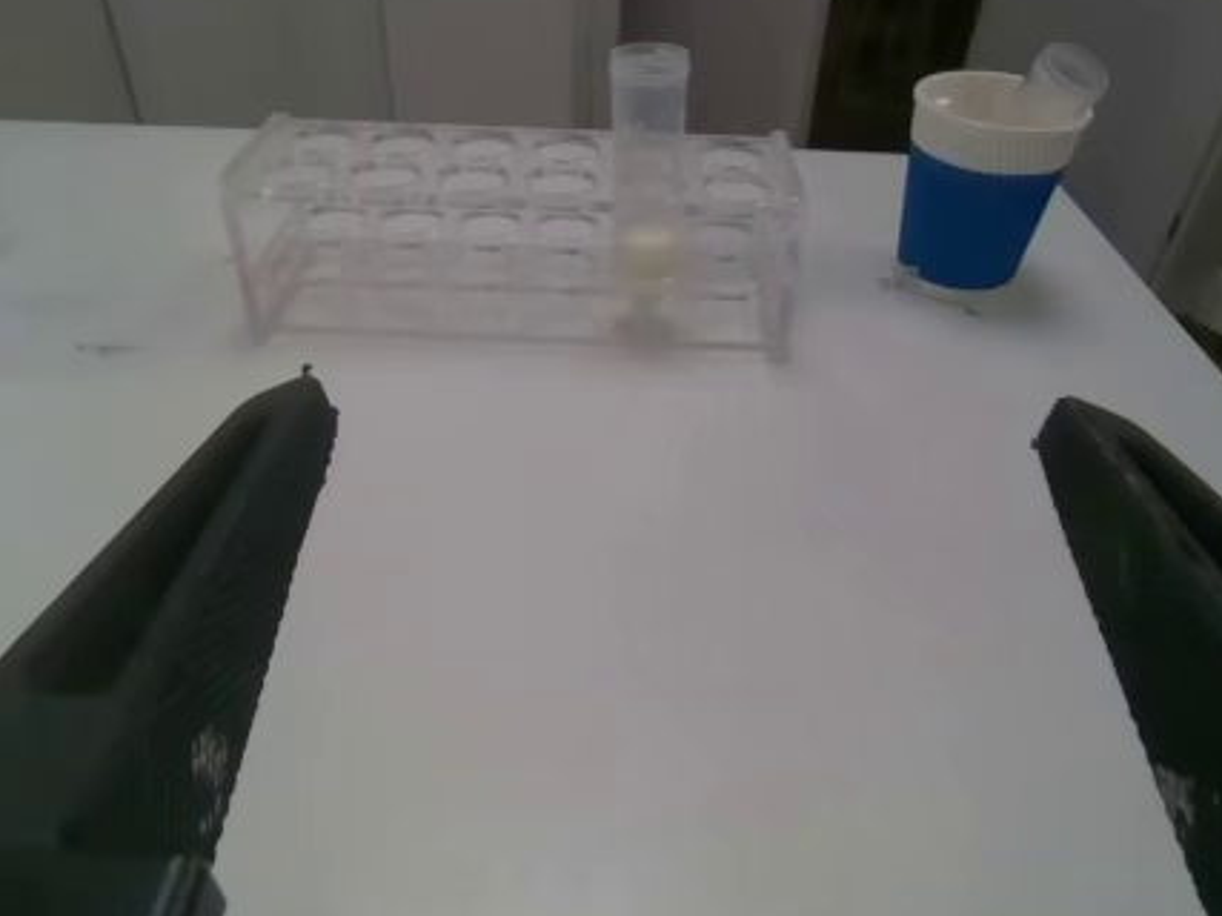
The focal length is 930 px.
* **the blue-sleeved paper cup at (988, 158) real width:** 0.066 m
* **true length of the blue-sleeved paper cup at (988, 158):** 0.104 m
